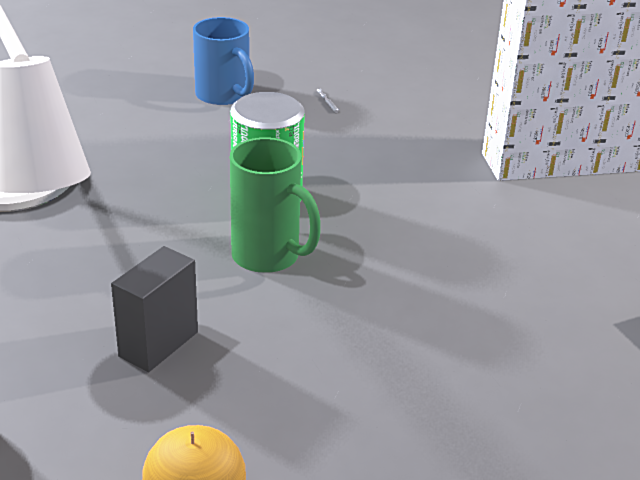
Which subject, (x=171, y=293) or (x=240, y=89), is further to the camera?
(x=240, y=89)

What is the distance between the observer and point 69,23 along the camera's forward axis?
146.9 cm

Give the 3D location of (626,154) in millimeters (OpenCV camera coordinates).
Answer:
(341, -95, 1176)

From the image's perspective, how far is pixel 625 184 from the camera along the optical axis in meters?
1.171

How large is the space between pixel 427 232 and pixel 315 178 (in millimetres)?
151

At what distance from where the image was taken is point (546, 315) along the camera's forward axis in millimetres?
977

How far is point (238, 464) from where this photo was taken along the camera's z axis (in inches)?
29.37

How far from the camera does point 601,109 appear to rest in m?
1.136

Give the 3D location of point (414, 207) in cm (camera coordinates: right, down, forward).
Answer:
(10.0, -3.4, 111.8)

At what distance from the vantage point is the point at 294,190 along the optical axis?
963mm

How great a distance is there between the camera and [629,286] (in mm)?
1018

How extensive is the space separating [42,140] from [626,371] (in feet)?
1.723

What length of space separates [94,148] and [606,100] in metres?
0.567

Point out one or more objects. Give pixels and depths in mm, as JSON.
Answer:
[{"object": "mug", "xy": [222, 60], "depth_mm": 1256}]

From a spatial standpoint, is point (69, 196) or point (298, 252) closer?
point (298, 252)

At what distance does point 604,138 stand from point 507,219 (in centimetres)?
15.6

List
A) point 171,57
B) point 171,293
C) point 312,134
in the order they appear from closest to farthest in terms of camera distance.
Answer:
point 171,293, point 312,134, point 171,57

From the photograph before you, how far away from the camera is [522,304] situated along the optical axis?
3.246 feet
